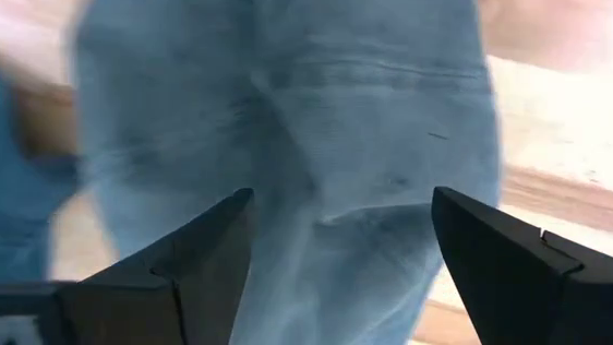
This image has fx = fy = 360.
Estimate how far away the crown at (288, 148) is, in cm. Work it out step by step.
True size ~ 18.3 cm
Edge pixels: (82, 148), (499, 148)
Apparent size = 499 - 82 = 417 px
Depth = focal length * true size / apparent size = 360 * 18.3 / 417 = 15.8 cm
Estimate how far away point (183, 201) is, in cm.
15.5
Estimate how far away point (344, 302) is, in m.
0.171
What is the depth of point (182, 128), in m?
0.156
